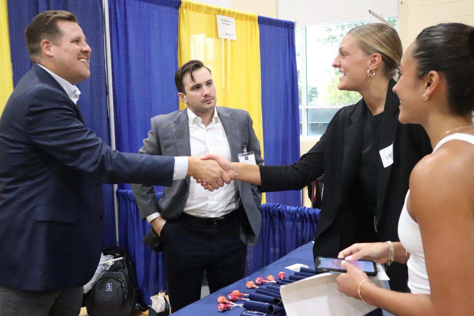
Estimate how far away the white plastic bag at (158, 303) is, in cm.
314.8
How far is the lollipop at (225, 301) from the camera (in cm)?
183.7
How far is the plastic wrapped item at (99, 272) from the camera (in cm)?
333.4
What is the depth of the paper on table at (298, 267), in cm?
234.2
